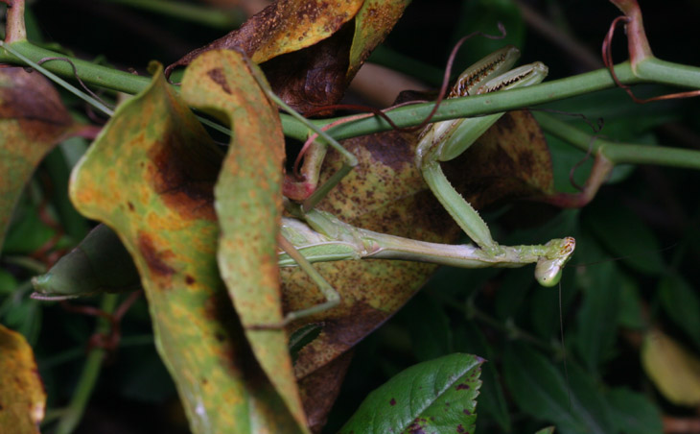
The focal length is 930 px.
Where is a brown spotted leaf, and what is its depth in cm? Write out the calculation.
Pixel: (248, 205)
Edges: (225, 50), (300, 421)
Size in the image = sqrt((300 - 225)**2 + (421 - 50)**2) = 379 px
Real size ~ 4.4 cm
Depth = focal length * real size / size in the image = 930 * 4.4 / 379 = 10.8 cm
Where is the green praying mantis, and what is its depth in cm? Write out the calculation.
Pixel: (363, 243)
Edges: (37, 297), (544, 78)
Size in the image = sqrt((544 - 37)**2 + (297 - 78)**2) = 552 px
Real size ~ 8.3 cm
Depth = focal length * real size / size in the image = 930 * 8.3 / 552 = 14.0 cm
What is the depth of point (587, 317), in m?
0.198
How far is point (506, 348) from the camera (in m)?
0.184
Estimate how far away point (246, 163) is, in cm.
10.9
